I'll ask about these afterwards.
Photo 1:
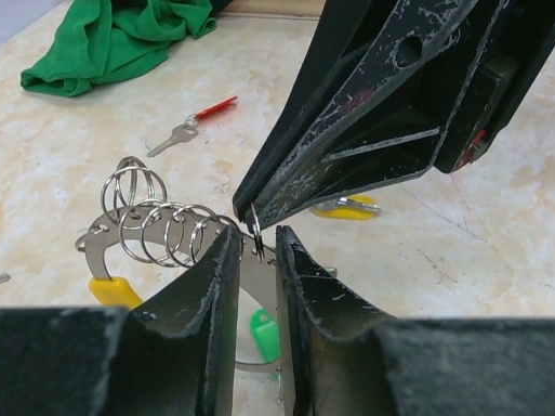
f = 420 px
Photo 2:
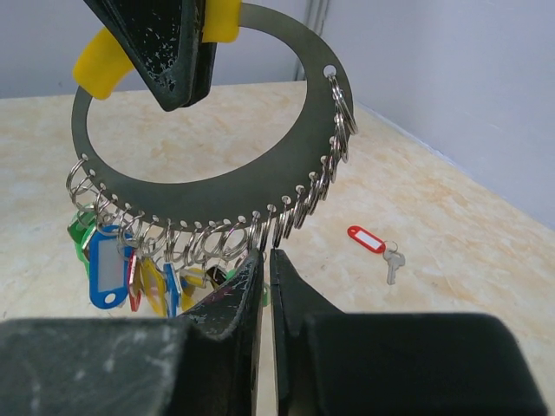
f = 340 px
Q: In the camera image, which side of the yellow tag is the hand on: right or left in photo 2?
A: right
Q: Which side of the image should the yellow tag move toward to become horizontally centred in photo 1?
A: right
